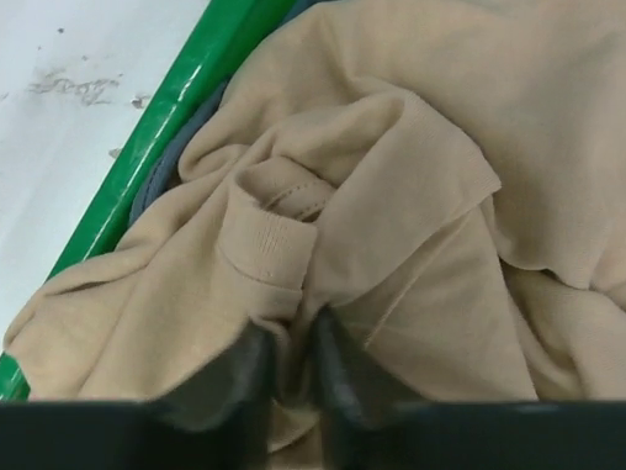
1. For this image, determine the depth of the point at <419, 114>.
129 mm
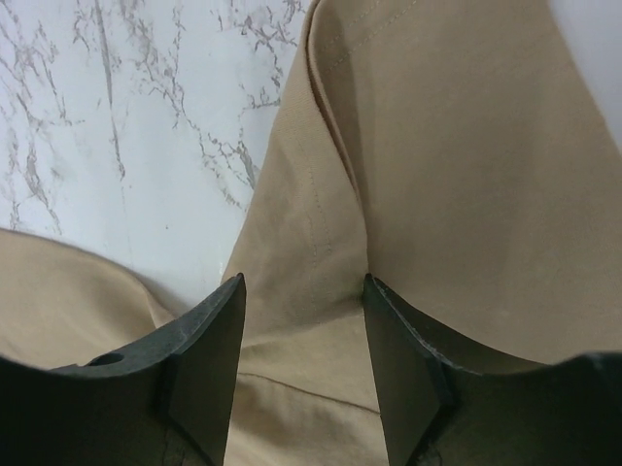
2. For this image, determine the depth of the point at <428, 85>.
128 mm
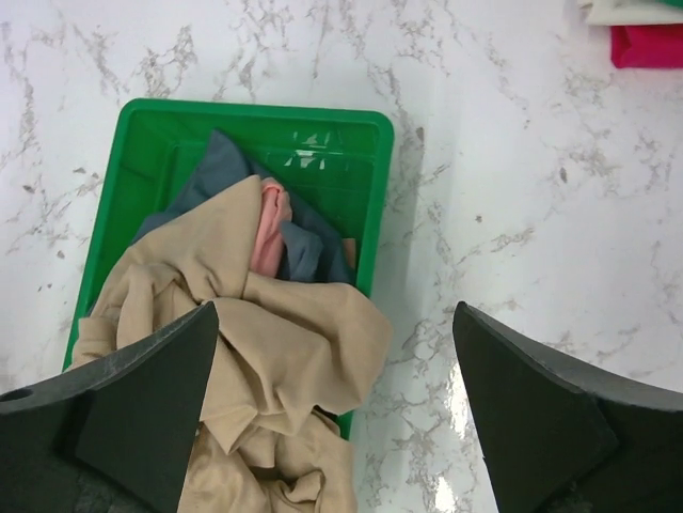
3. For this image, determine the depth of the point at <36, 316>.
425 mm
